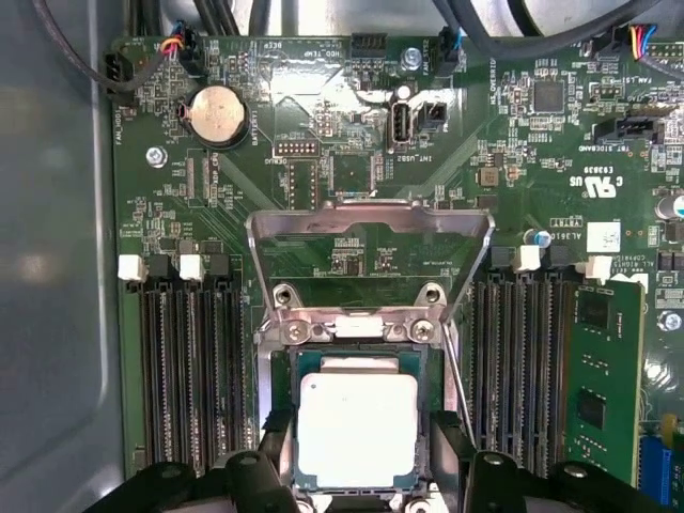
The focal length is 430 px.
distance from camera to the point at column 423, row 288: 15.9 cm.
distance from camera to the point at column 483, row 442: 16.2 cm.
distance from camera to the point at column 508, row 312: 15.9 cm.
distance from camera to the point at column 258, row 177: 15.7 cm.
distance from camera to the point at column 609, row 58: 15.7 cm.
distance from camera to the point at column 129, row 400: 15.9 cm.
